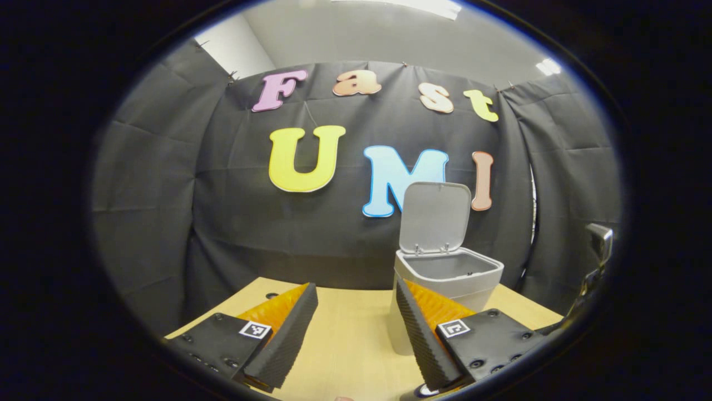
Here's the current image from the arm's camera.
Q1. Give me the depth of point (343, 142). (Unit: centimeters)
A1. 75.6 cm

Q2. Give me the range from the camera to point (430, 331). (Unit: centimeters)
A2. 6.3 cm

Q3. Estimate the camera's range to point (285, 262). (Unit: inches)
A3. 31.0 in

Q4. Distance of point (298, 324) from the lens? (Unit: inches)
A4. 3.4 in

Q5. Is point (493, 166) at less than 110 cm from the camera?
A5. Yes

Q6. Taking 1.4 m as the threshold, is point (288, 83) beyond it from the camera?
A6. No

